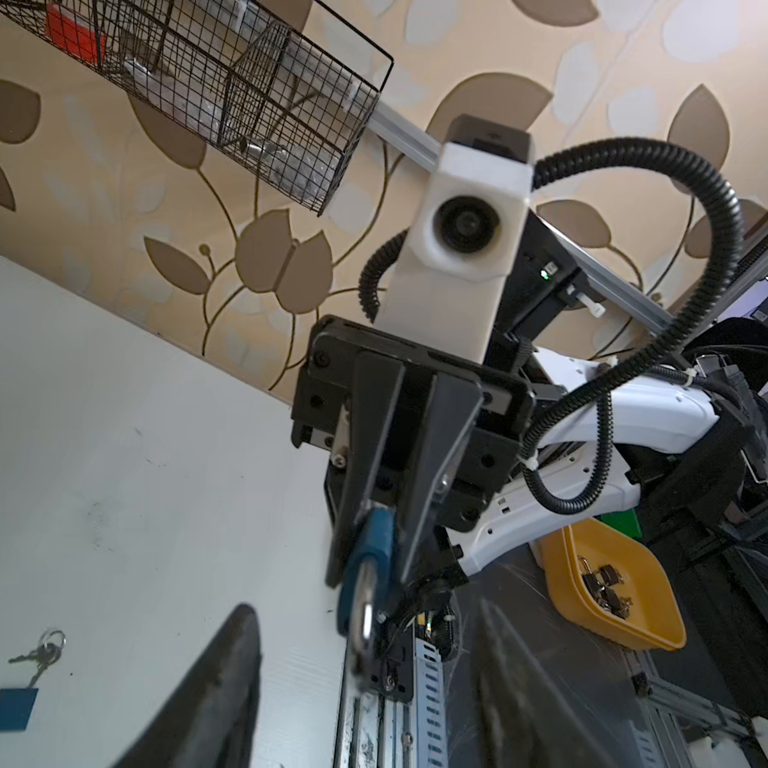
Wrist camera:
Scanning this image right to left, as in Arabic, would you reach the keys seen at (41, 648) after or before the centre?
after
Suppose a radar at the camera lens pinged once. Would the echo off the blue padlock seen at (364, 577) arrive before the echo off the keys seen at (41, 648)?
yes
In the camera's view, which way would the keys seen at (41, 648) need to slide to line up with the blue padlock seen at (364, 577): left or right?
right
